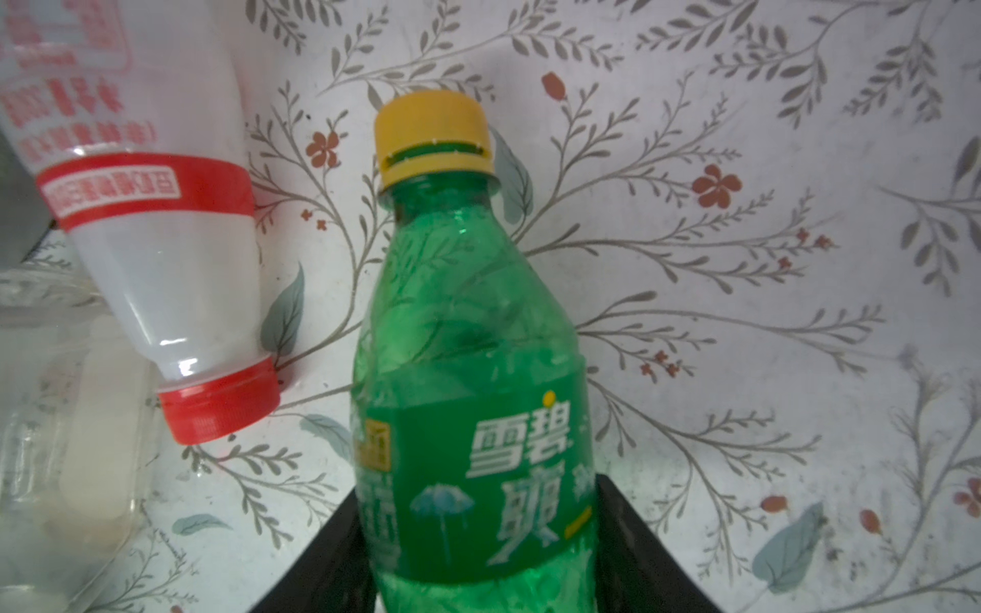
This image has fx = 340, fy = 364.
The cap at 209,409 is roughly 1.6 cm across.
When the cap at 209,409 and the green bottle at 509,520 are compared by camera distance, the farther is the cap.
